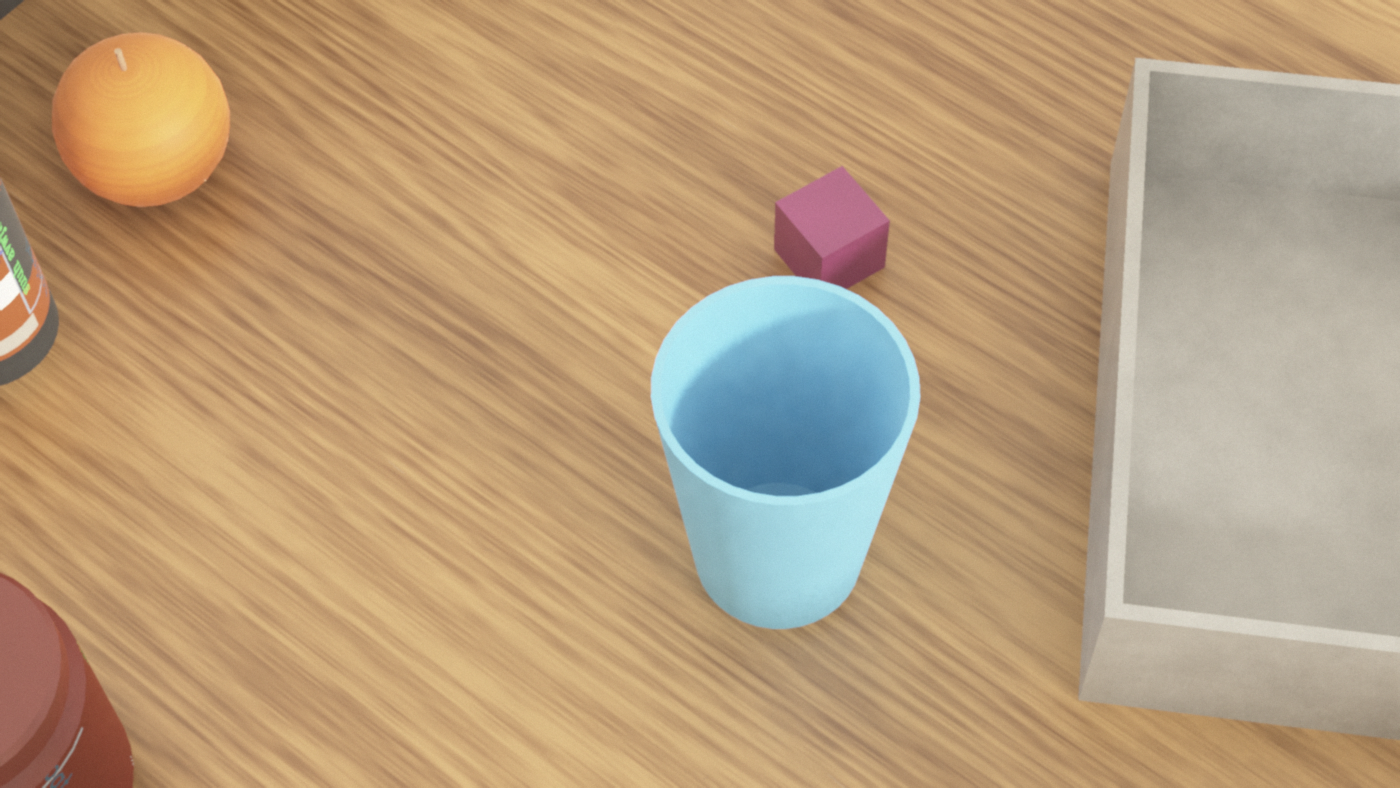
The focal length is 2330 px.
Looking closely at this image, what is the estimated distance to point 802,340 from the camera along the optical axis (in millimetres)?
774

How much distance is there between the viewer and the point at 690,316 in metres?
0.75

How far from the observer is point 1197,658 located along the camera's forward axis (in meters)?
0.76

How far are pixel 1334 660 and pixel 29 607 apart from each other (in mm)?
410

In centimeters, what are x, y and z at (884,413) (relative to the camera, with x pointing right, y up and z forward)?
(6.1, -0.6, 76.6)

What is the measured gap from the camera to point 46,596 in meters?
0.82

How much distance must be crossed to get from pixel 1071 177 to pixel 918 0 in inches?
4.20

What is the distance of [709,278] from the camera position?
2.919 feet

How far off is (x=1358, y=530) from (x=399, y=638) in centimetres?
34.1

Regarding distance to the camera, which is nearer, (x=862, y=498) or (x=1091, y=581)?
(x=862, y=498)

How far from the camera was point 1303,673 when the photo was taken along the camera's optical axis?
0.76m

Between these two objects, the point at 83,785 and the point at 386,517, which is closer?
the point at 83,785

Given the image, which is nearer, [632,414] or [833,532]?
[833,532]

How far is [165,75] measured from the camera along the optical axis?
0.87 metres

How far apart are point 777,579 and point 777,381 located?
0.07 meters

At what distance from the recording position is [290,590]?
82.2 cm

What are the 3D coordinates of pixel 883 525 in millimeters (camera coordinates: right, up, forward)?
(66, -47, 833)
